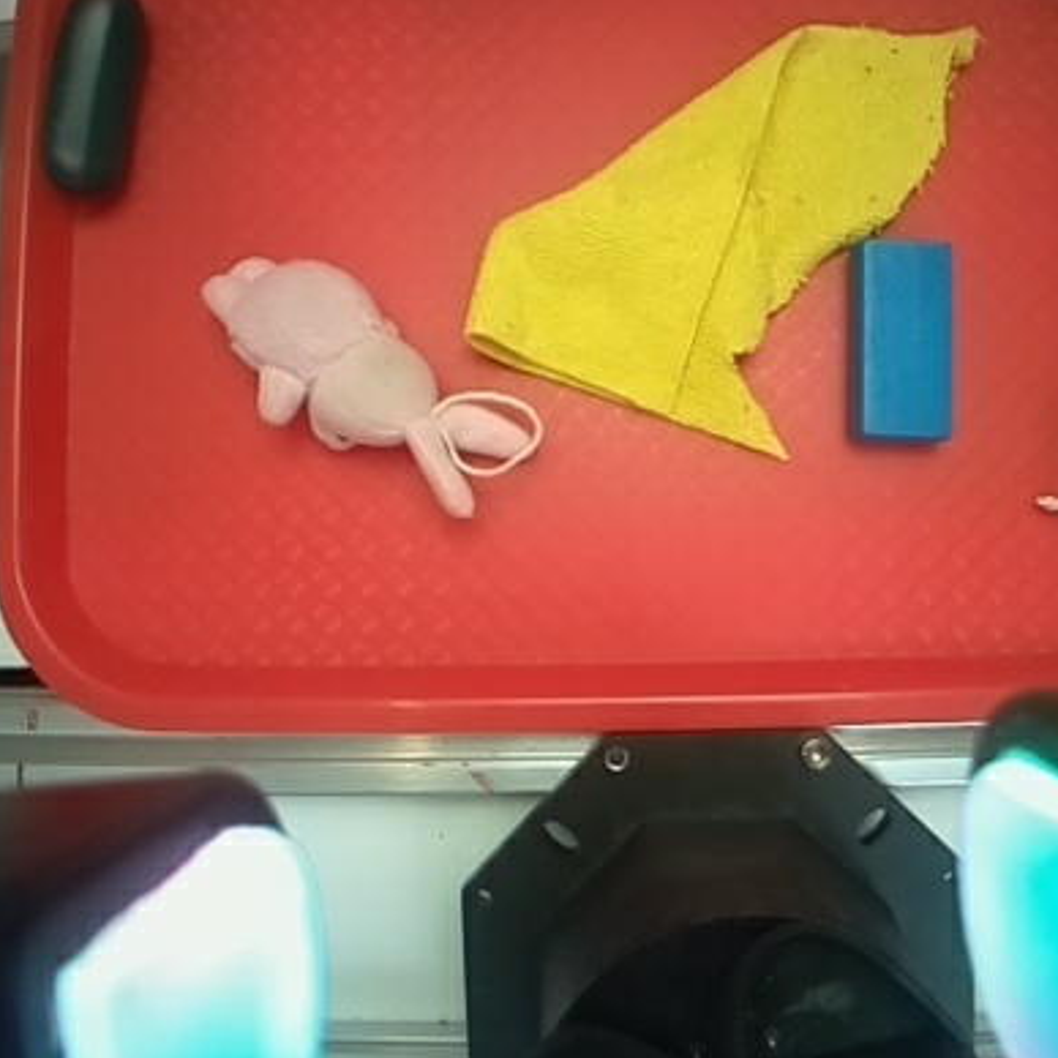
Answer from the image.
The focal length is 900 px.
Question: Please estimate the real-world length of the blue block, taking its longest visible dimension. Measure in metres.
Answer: 0.062

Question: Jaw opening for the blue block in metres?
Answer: 0.032

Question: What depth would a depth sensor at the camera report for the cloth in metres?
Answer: 0.268

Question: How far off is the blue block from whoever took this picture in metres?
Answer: 0.274

